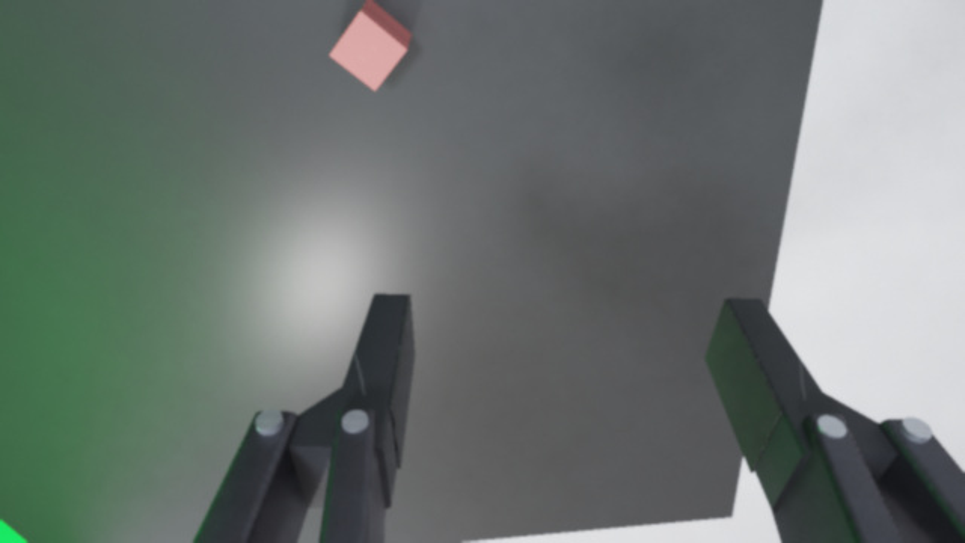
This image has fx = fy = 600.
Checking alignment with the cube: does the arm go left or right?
left
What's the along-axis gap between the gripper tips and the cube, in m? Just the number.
0.206
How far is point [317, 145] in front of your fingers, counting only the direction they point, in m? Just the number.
0.233
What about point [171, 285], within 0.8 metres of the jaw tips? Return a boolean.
True
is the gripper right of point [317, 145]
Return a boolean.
True
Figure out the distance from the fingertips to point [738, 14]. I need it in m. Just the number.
0.265
